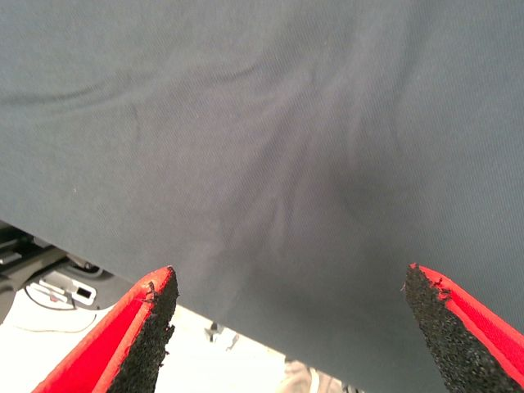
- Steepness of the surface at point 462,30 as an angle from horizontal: 0 deg
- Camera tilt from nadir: 18 deg
